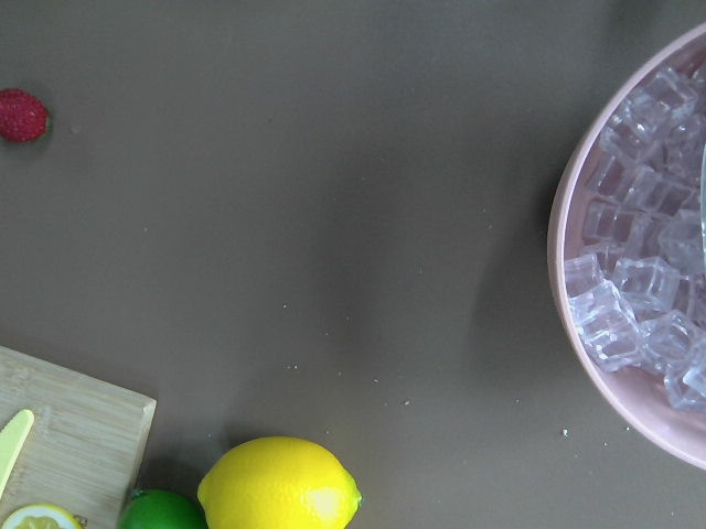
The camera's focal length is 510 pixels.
### Give the depth of the strawberry located at 22,116 relative to the camera. (Unit: centimeters) Answer in JSON.
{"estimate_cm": 30.3}

### In this picture, how far from the camera is the surface at 414,69? (Unit: centimeters) Answer in JSON.
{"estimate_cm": 30.4}

### Estimate how far the surface at 425,438 lies from the strawberry located at 22,116 in the physical scene. (Unit: centimeters) Answer in JSON.
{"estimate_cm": 31.5}

### Say the depth of the surface at 356,261. (Unit: centimeters) Answer in JSON.
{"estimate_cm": 31.8}

